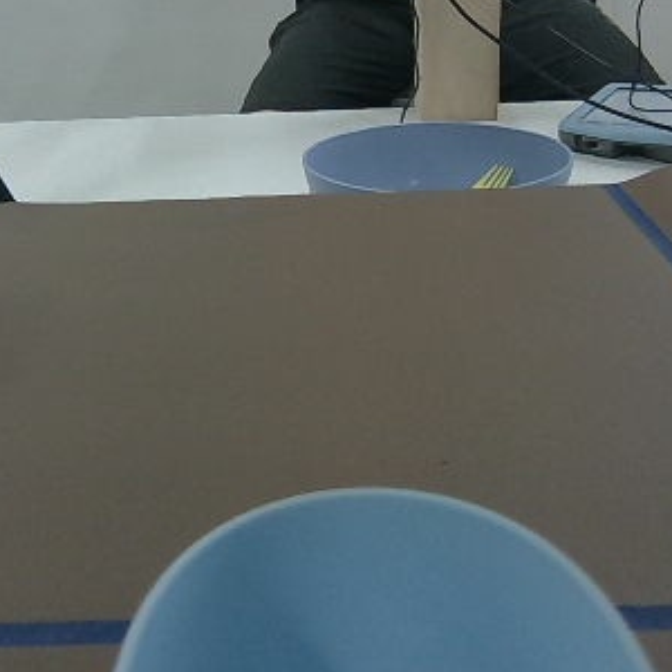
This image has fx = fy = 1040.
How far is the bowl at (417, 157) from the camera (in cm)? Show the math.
True size ≈ 19.7 cm
Opposite edges: (303, 160), (567, 151)
Apparent size = √((567 - 303)² + (160 - 151)²) = 264 px
Distance = focal length · true size / apparent size = 1040 · 19.7 / 264 = 77.6 cm
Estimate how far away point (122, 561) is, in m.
0.325
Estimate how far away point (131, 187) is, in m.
1.056
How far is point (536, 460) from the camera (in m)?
0.369
